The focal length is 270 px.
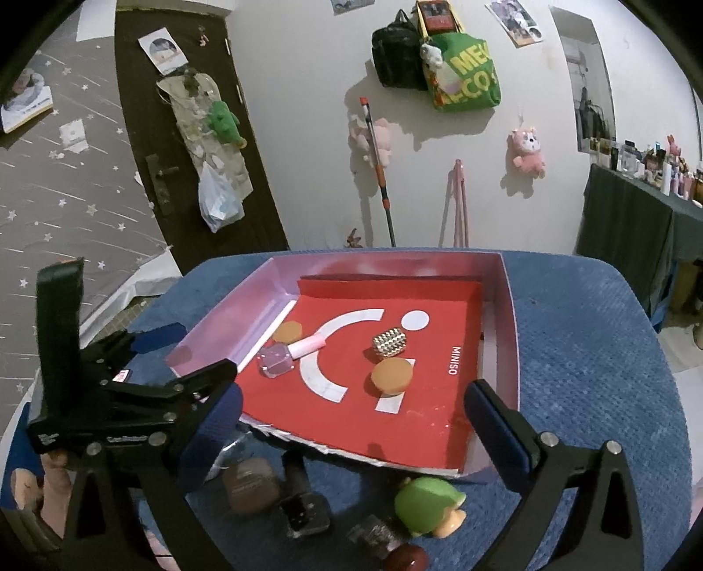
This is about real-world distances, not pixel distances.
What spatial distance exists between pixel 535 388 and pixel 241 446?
28.1 cm

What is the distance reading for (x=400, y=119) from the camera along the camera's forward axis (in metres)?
1.065

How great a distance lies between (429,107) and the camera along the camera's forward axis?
0.987 m

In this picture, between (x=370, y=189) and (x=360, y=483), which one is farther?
(x=370, y=189)

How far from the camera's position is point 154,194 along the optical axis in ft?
2.455

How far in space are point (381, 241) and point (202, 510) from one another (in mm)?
1502

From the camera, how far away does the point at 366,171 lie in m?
1.285

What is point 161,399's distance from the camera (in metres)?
0.116

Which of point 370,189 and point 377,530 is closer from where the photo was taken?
point 377,530

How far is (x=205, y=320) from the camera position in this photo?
290 mm

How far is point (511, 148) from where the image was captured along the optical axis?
98.2 cm

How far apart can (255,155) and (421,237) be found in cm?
106.3

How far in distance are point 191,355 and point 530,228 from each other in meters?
1.557

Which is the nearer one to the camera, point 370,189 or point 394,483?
point 394,483

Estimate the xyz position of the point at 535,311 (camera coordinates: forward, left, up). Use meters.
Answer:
(0.271, -0.221, -0.007)

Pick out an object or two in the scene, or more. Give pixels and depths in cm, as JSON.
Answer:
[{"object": "green toy", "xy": [429, 501], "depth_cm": 12.6}, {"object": "cylinder", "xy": [389, 343], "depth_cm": 26.3}, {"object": "brown case", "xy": [251, 483], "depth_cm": 17.0}, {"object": "bottle", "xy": [286, 356], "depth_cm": 28.1}]

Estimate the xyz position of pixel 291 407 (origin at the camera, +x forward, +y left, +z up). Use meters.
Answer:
(0.247, 0.060, -0.101)

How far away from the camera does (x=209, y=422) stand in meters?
0.077
